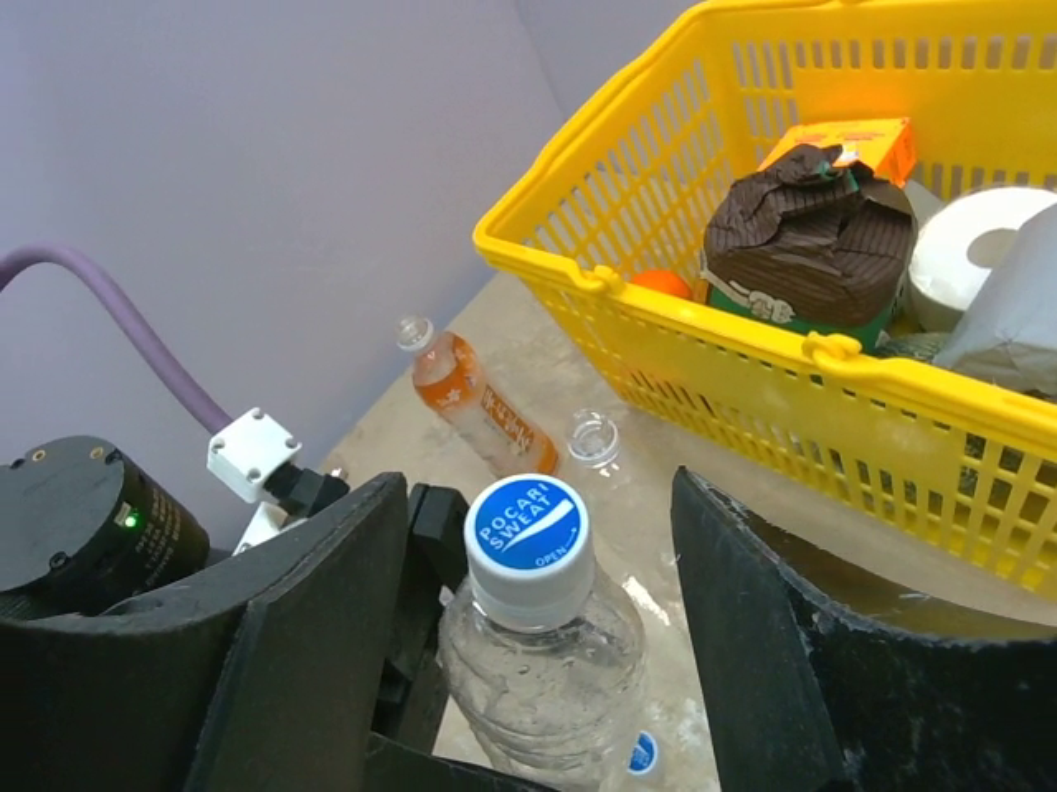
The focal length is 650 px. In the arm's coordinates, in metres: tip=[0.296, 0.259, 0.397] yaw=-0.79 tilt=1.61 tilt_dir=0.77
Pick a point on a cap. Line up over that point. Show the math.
Cap: pixel (530, 553)
Going straight down, the gripper lands at: (547, 499)
Error right in the image: about -0.004 m
Error up in the image: about -0.013 m
Image right, in the arm's axes = (cos(yaw), sin(yaw)) = (cos(-0.79), sin(-0.79)) = (0.704, -0.710)
Image up, in the arm's axes = (-sin(yaw), cos(yaw)) = (0.710, 0.704)
Move = error right * image right + error up * image up = -0.004 * (0.704, -0.710) + (-0.013) * (0.710, 0.704) = (-0.012, -0.006) m
Goal = tip + move = (0.296, 0.259) + (-0.012, -0.006) = (0.284, 0.253) m
Length of the move = sqrt((-0.012)^2 + (-0.006)^2) = 0.013 m
Lined up to begin with (within 0.02 m)? 0.013 < 0.02, so yes
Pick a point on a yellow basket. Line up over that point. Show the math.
Yellow basket: pixel (945, 454)
Going straight down, the gripper lands at: (547, 499)
Error right in the image: about 0.130 m
Error up in the image: about 0.116 m
Image right, in the arm's axes = (cos(yaw), sin(yaw)) = (cos(-0.79), sin(-0.79)) = (0.704, -0.710)
Image up, in the arm's axes = (-sin(yaw), cos(yaw)) = (0.710, 0.704)
Move = error right * image right + error up * image up = 0.130 * (0.704, -0.710) + 0.116 * (0.710, 0.704) = (0.174, -0.011) m
Goal = tip + move = (0.296, 0.259) + (0.174, -0.011) = (0.470, 0.248) m
Length of the move = sqrt(0.174^2 + (-0.011)^2) = 0.174 m
Lined up to begin with (within 0.02 m)? 0.174 >= 0.02, so no
